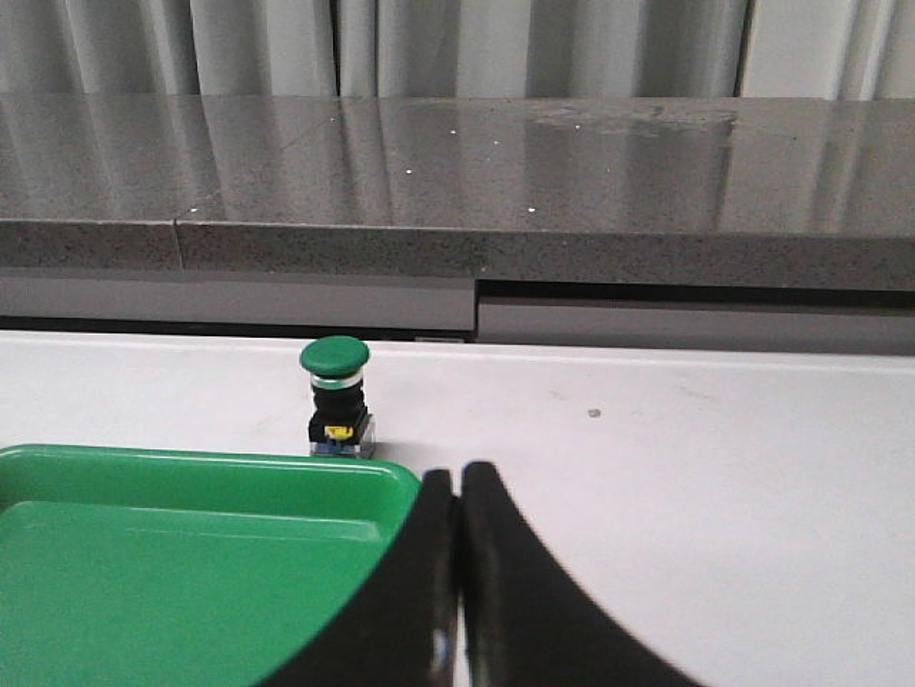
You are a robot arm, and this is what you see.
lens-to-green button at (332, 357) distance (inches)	15.2
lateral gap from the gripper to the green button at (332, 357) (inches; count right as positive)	-2.8
